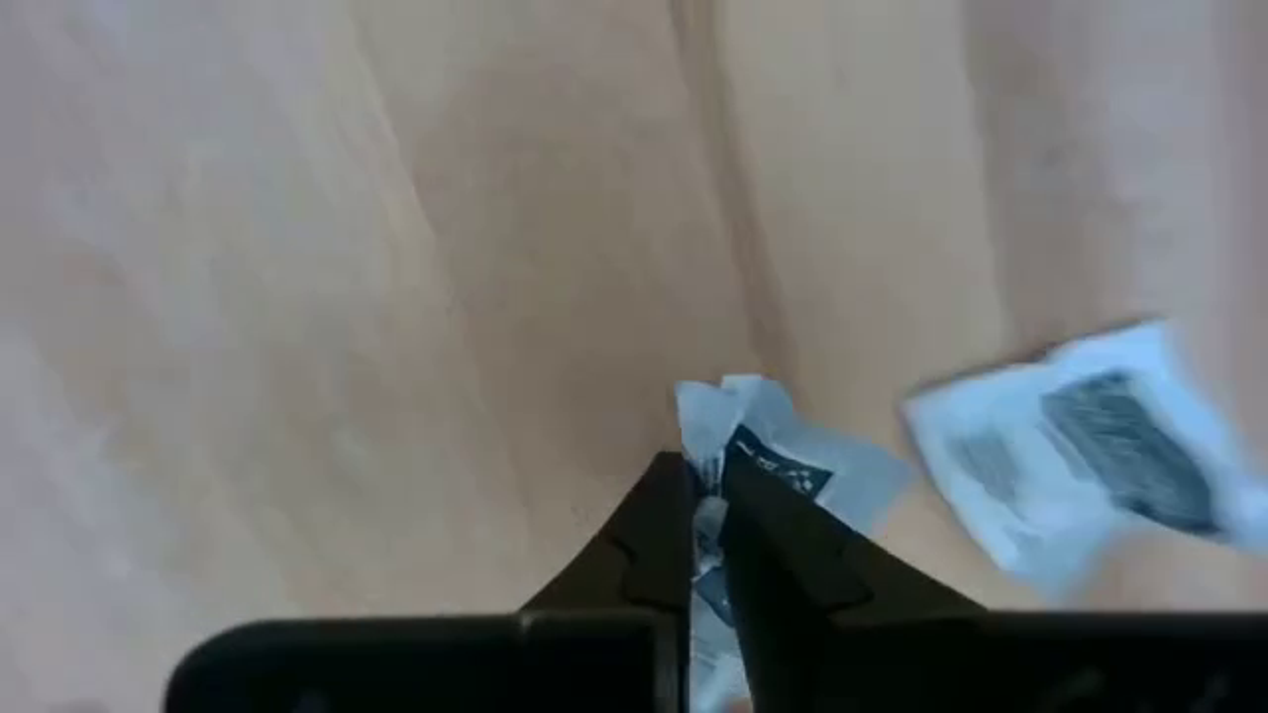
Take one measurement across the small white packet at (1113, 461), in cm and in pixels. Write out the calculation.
Real span ≈ 5.6 cm
Edges: (958, 513), (1226, 424)
Apparent span = √((1226 - 958)² + (513 - 424)²) = 282 px
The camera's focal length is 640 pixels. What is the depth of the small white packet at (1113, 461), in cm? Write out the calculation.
Distance from the camera = focal length · real span / apparent span = 640 · 5.6 / 282 = 12.7 cm
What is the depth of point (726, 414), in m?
0.11
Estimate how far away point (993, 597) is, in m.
0.13
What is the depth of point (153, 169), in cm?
9.6
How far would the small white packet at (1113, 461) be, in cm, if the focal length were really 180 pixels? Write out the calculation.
Distance from the camera = focal length · real span / apparent span = 180 · 5.6 / 282 = 3.6 cm
